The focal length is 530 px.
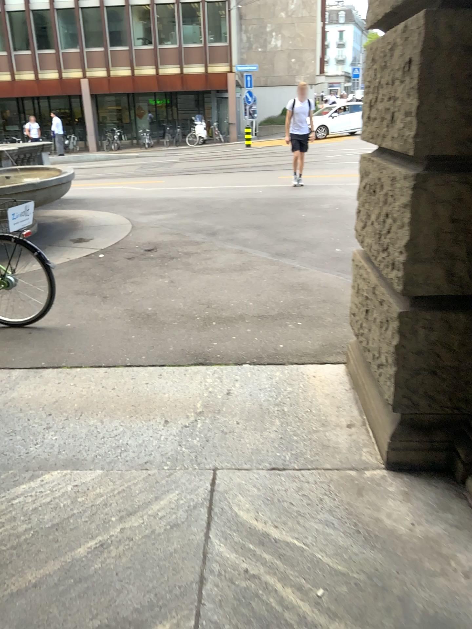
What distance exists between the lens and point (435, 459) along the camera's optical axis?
87.9 inches

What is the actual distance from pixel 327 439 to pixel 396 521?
0.56 m

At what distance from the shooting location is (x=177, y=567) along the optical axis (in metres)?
1.78

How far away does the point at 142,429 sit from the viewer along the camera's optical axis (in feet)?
8.54

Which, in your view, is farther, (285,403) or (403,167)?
(285,403)

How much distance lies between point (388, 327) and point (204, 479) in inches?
38.9

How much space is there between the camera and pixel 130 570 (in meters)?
1.77

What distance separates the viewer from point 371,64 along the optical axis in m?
2.33

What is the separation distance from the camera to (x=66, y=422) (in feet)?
8.81

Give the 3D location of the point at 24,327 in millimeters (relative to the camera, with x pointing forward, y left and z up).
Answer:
(3951, 1581, -144)

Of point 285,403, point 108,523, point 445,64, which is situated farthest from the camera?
point 285,403

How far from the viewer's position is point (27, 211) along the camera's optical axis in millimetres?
3795

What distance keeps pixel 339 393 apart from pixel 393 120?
1499mm

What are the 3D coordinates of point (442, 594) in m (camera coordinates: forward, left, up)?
(1.65, -0.65, -0.90)

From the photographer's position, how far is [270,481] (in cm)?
218

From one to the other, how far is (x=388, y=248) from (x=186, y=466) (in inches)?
49.2

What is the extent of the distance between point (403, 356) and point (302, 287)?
8.45 ft

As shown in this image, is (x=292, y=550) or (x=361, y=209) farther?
(x=361, y=209)

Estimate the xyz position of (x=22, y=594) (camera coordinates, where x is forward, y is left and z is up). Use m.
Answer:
(1.70, 0.69, -0.93)

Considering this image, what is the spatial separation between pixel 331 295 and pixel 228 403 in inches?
76.1

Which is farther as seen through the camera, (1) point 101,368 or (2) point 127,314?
(2) point 127,314

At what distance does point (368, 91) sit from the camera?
2.34 metres

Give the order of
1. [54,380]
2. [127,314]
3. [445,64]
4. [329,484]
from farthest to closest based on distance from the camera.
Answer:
[127,314], [54,380], [329,484], [445,64]
